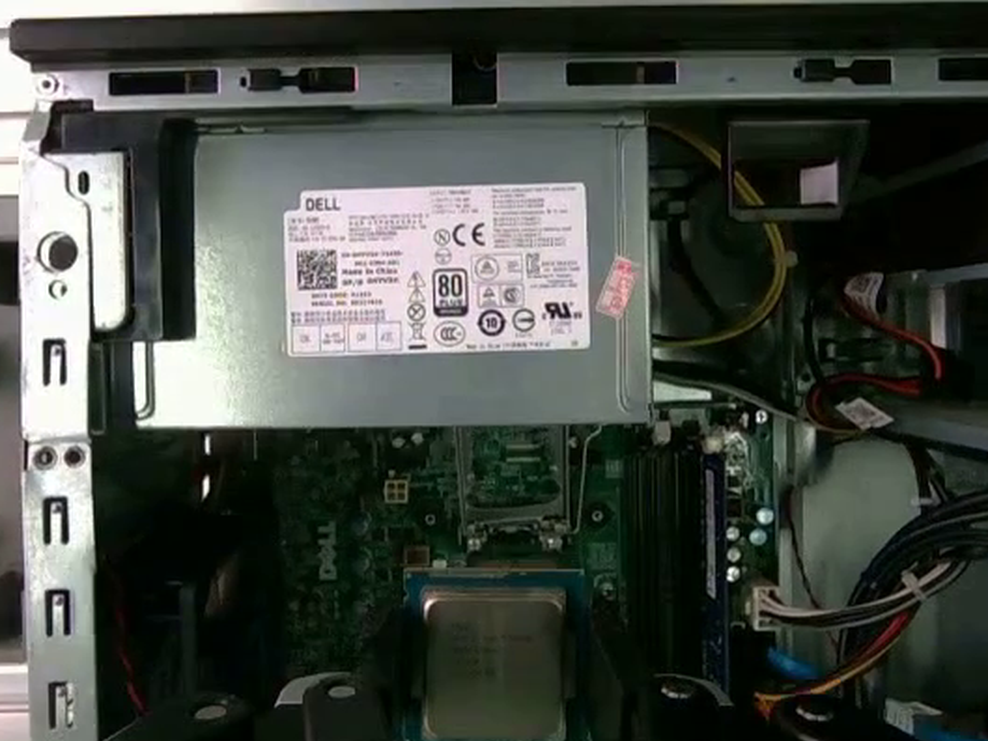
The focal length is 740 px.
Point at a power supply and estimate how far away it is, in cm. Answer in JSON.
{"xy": [398, 280], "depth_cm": 19.0}
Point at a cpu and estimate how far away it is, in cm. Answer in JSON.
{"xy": [494, 654], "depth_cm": 14.9}
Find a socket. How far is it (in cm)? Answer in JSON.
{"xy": [512, 489], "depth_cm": 33.2}
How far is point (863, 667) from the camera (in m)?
0.277
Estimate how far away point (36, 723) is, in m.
0.174
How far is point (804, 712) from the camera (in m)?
0.104
